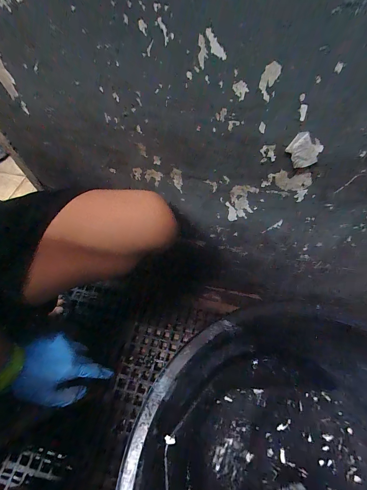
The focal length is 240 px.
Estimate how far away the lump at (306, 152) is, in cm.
29.0
